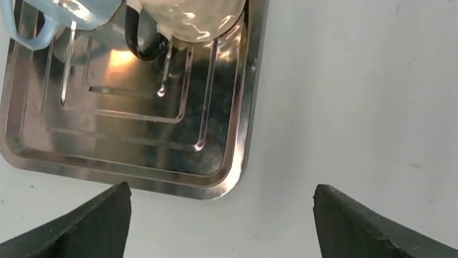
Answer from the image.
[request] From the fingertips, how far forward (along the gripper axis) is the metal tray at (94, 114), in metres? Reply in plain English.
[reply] The fingertips would draw even with the metal tray at (94, 114) after a forward move of 0.183 m.
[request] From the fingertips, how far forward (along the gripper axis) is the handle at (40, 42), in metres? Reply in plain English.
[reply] The fingertips would draw even with the handle at (40, 42) after a forward move of 0.231 m.
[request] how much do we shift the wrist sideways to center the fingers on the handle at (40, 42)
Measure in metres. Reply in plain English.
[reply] Taken left-right from the claw, the handle at (40, 42) is located 0.176 m to the left.
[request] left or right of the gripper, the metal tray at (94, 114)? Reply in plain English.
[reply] Compared with the jaws, the metal tray at (94, 114) is off to the left.
